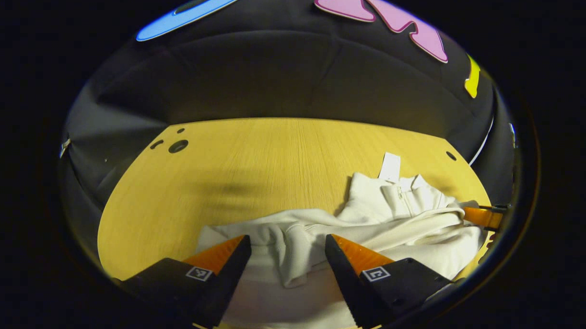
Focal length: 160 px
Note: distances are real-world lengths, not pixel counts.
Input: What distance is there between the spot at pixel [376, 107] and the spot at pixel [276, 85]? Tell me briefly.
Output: Approximately 25.3 cm.
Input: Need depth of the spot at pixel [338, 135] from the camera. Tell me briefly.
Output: Somewhere near 33.4 cm.
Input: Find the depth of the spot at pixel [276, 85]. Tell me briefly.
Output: 28.8 cm or so.
